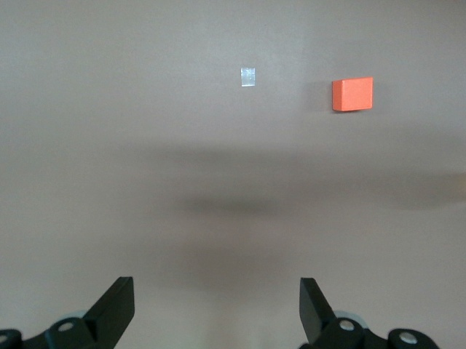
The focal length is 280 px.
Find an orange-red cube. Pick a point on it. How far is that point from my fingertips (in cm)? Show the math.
Where the fingertips would meet: at (217, 284), depth: about 16.4 cm
Orange-red cube: at (353, 95), depth: about 45.2 cm
Ahead = object depth - fingertip depth = 45.2 - 16.4 = 28.8 cm
Right of the fingertips: about 20.1 cm
Down from the fingertips: about -19.5 cm
Total distance = sqrt(ahead^2 + right^2 + down^2) = sqrt(28.8^2 + 20.1^2 + (-19.5)^2) = 40.2 cm
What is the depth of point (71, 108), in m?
0.509
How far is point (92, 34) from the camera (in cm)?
47.7
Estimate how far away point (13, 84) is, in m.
0.500
